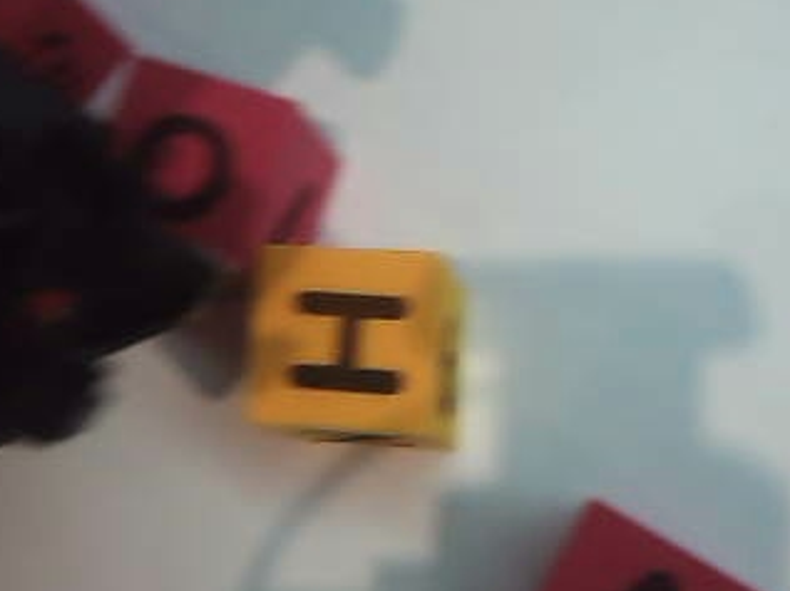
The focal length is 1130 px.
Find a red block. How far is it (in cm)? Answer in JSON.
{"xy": [239, 167], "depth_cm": 31.1}
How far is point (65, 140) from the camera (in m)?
0.20
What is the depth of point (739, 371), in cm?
33.6
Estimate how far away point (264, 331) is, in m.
0.30
